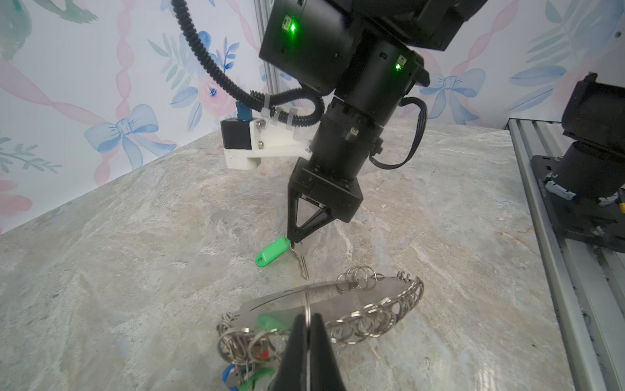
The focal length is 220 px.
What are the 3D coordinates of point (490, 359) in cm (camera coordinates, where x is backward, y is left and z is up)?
(-18.3, -15.4, -12.4)

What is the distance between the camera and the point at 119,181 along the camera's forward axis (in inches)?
17.99

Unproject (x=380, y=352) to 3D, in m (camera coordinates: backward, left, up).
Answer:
(-0.192, -0.064, -0.124)

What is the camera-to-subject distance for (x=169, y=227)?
0.337 m

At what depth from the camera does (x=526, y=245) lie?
26.6cm

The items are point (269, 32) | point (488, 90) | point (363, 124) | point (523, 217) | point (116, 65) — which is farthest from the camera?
point (488, 90)

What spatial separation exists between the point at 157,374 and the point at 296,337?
0.197 metres

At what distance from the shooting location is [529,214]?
0.994 feet

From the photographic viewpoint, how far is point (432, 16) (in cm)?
14.2

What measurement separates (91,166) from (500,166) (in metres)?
0.801

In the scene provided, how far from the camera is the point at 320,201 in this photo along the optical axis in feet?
0.647

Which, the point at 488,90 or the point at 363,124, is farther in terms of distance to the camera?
the point at 488,90

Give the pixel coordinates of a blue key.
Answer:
(227, 370)

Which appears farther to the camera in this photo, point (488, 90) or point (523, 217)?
point (488, 90)

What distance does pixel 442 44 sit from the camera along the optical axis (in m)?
0.154

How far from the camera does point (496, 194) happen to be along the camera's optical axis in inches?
13.40

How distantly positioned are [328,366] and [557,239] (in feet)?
1.196

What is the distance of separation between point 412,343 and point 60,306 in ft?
1.249
